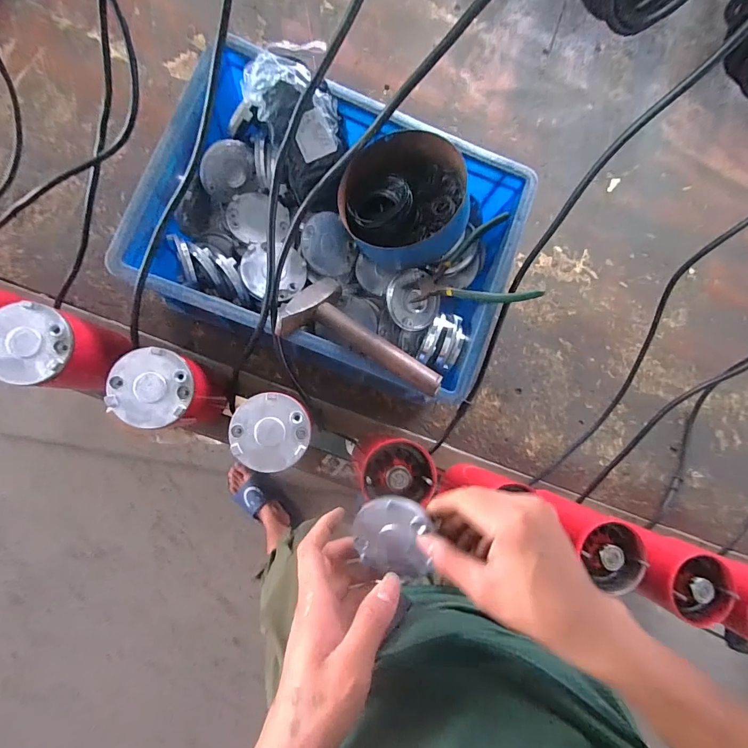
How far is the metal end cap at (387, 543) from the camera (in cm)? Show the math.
Opposite edges: (403, 497), (403, 579)
Actual size ~ 7.0 cm
Size in pixels = 579 - 497 = 82 px
Focal length ~ 410 px
Depth = focal length * actual size / size in pixels = 410 * 7.0 / 82 = 35.0 cm
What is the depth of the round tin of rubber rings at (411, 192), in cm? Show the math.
Opposite edges: (403, 130), (403, 270)
Actual size ~ 16.4 cm
Size in pixels = 270 - 130 = 140 px
Depth = focal length * actual size / size in pixels = 410 * 16.4 / 140 = 48.0 cm
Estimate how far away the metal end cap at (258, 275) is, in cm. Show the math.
Opposite edges: (238, 272), (307, 272)
Actual size ~ 8.0 cm
Size in pixels = 307 - 238 = 69 px
Depth = focal length * actual size / size in pixels = 410 * 8.0 / 69 = 47.5 cm
